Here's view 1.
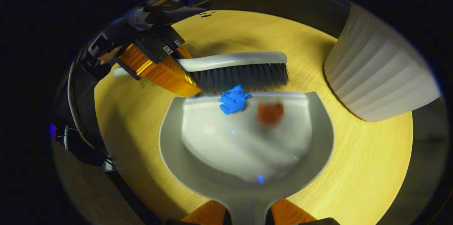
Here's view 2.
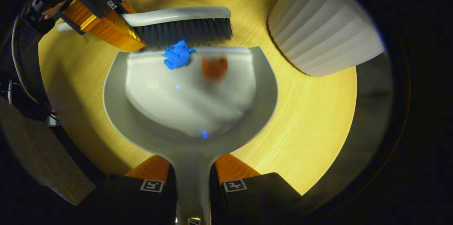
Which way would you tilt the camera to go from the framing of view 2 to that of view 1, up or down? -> up
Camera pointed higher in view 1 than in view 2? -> yes
